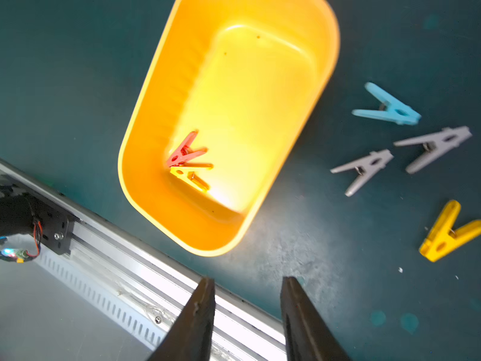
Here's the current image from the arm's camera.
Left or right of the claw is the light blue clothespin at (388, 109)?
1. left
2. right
2. right
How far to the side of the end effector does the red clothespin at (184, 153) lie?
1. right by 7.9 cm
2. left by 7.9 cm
2. left by 7.9 cm
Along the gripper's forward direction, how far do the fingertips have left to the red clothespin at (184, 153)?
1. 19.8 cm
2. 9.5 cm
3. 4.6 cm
1. 19.8 cm
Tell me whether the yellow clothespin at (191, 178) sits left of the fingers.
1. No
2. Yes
2. Yes
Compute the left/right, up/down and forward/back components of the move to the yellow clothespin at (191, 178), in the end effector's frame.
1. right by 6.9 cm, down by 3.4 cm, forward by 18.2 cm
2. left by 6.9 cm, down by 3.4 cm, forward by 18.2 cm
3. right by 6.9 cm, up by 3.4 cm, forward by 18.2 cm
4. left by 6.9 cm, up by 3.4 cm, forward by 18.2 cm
2. left by 6.9 cm, down by 3.4 cm, forward by 18.2 cm
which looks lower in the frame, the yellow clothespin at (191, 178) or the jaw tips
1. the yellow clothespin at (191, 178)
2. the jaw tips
2. the jaw tips
